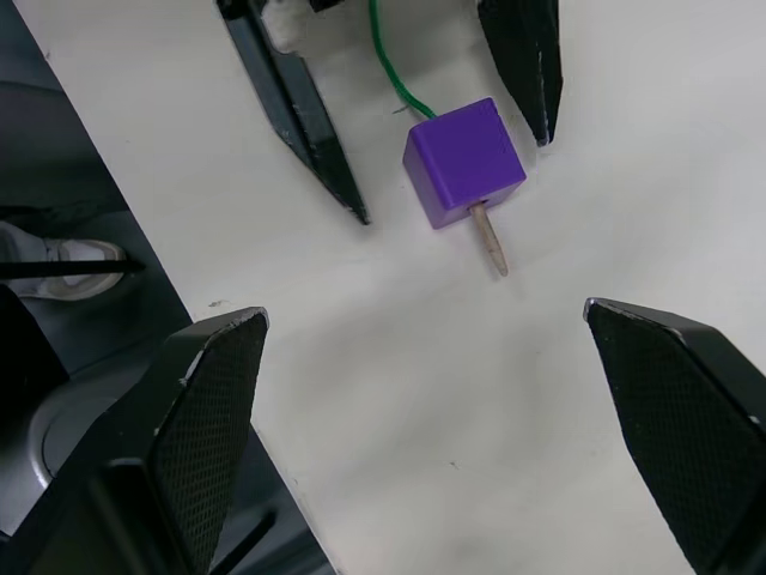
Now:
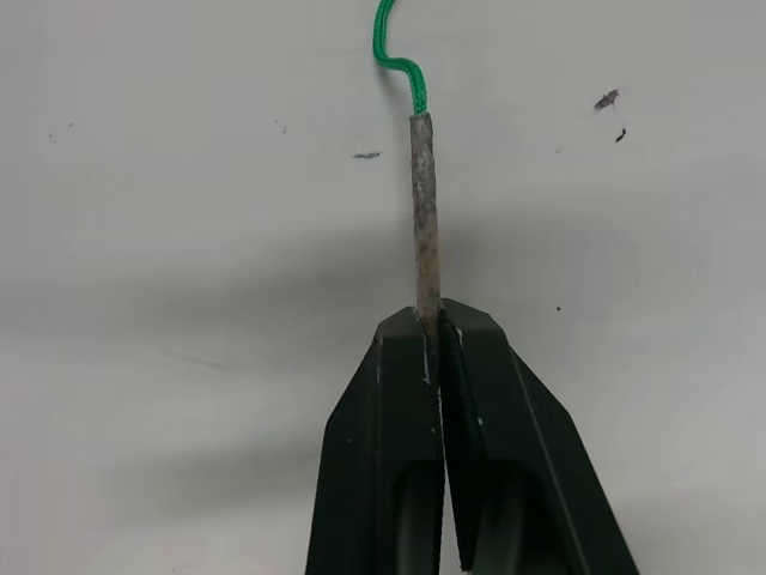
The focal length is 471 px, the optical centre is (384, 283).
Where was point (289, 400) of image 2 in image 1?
[414, 272]
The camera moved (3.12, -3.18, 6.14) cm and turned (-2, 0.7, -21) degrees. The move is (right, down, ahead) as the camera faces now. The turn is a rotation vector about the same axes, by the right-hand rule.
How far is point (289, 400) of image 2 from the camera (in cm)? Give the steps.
Match in image 1: (414, 272)
Lens distortion: small
With the camera's turn undone = (414, 272) rotated by (2, -0.7, 21) degrees = (413, 266)
Disparity in y = 266 - 400 = -134 px
Pixels from centre = 266 - 283 = -17 px
Depth = (focal length * move down - pixels from centre * move ahead) / disparity = (471 * (-3.18) - (-17) * 6.14) / (-134) = (-1497.78 - (-104.38)) / (-134) = -1393.4 / (-134) = 10.4 cm
